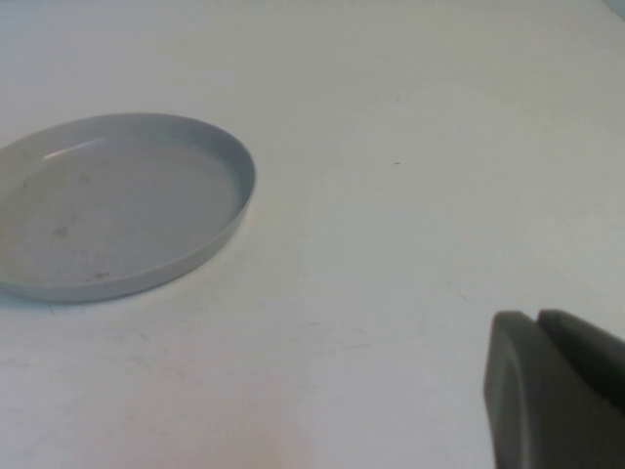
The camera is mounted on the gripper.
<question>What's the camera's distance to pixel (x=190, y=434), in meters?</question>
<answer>0.280 m</answer>
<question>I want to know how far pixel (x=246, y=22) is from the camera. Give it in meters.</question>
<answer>0.699 m</answer>
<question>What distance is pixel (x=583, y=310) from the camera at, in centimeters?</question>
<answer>34.3 cm</answer>
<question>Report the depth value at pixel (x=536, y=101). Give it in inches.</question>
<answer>21.5 in</answer>
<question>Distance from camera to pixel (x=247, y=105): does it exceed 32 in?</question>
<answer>no</answer>
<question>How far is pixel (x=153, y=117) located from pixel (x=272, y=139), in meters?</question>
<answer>0.097 m</answer>
